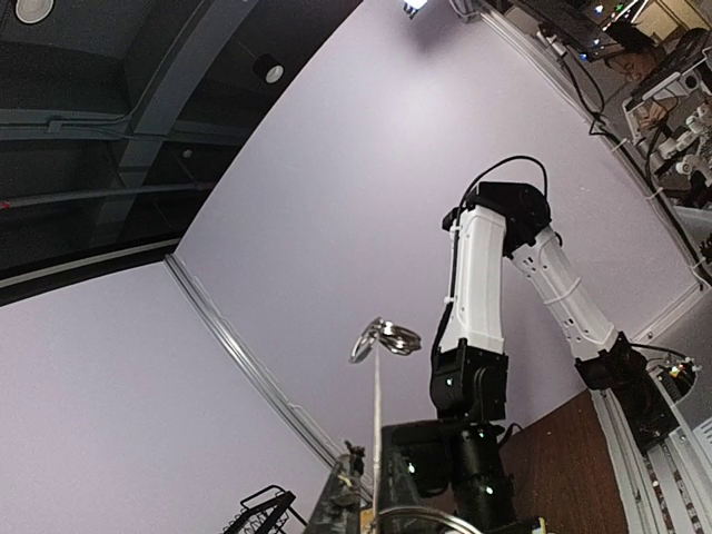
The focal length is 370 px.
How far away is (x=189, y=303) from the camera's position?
101.6cm

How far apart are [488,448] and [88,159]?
3.263 m

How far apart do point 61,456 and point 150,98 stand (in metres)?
2.234

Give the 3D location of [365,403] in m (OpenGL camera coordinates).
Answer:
(-0.005, -0.317, -0.911)

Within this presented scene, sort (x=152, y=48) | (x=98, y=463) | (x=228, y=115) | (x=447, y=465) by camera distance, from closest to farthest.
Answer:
(x=447, y=465), (x=98, y=463), (x=152, y=48), (x=228, y=115)

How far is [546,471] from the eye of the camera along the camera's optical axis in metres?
0.535

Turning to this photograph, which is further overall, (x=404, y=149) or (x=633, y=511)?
(x=404, y=149)

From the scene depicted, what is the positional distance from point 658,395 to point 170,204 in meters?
3.936

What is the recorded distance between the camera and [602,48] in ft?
1.519

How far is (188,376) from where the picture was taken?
0.860m

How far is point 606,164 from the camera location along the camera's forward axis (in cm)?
58.9

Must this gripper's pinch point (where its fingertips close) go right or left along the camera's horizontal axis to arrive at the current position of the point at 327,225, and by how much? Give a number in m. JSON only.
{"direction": "left", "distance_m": 0.090}

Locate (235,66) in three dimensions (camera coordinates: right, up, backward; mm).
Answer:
(-1039, 1664, -2504)

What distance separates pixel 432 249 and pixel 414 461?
512 millimetres

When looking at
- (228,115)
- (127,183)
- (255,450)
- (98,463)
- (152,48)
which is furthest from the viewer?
(228,115)

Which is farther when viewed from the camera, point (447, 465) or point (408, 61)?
point (408, 61)

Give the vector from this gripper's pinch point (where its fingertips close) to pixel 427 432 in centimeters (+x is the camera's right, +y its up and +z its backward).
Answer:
(5.5, -9.1, -23.1)

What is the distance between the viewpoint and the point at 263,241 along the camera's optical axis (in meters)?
0.910

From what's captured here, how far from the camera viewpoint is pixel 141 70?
1923mm

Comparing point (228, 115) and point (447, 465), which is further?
point (228, 115)

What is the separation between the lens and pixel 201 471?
713mm

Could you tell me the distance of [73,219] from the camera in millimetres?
2584

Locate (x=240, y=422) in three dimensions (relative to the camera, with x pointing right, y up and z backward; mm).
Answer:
(-327, -373, -882)

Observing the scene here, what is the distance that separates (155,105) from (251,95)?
1.460 metres

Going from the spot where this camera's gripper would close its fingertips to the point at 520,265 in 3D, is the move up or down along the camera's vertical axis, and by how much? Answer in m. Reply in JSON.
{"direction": "up", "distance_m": 0.069}

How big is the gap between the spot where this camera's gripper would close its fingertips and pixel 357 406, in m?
0.875

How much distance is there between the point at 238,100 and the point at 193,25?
1536 millimetres
